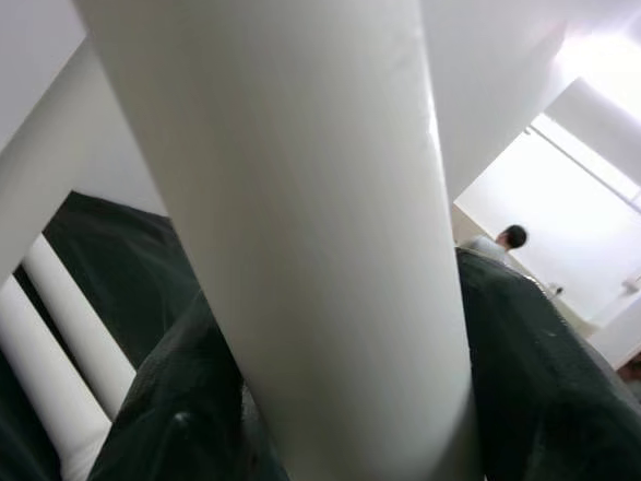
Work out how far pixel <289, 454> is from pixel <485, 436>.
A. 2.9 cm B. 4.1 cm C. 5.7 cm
A
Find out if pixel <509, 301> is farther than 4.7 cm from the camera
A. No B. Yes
B
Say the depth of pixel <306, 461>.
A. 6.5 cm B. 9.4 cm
A
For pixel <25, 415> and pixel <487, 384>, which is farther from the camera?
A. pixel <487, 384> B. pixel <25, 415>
B
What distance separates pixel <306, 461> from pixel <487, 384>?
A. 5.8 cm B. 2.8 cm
B
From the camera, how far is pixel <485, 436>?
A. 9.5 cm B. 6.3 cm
B
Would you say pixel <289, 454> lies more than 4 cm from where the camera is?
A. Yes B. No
A
